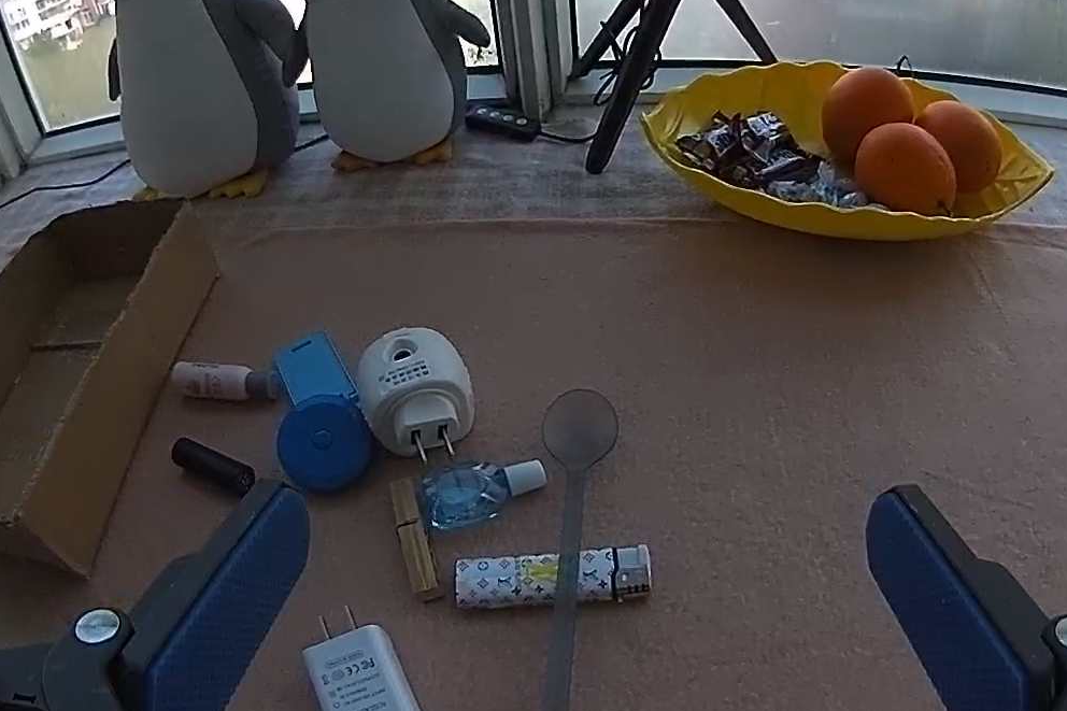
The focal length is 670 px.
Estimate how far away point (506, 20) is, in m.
0.519
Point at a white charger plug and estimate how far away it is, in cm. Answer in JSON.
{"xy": [364, 695], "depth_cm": 20.9}
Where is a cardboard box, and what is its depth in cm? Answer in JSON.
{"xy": [58, 326], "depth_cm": 39.1}
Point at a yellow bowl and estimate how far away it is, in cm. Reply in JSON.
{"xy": [787, 88], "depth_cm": 51.2}
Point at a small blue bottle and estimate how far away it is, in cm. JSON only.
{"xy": [459, 496], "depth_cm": 28.2}
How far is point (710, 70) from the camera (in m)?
0.582
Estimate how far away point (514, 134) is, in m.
0.542
